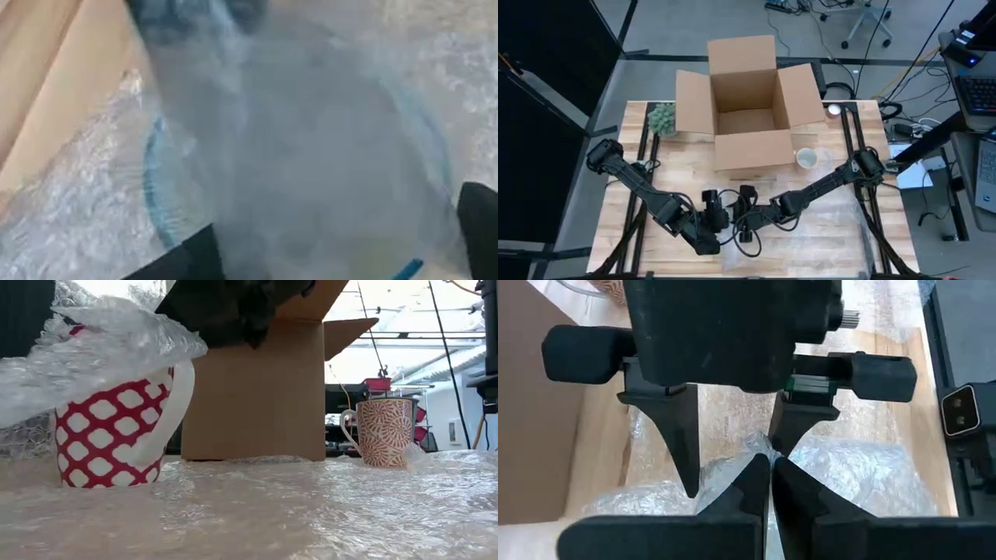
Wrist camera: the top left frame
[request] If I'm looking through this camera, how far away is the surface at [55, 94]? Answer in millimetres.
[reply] 281 millimetres
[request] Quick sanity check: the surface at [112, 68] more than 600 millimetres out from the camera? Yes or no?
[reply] no
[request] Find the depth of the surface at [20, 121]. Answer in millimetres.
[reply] 270 millimetres
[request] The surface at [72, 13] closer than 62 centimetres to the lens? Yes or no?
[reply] yes
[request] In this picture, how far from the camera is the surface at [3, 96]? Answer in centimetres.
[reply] 28.0 centimetres
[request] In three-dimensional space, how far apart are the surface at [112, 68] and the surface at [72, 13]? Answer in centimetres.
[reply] 5.8 centimetres
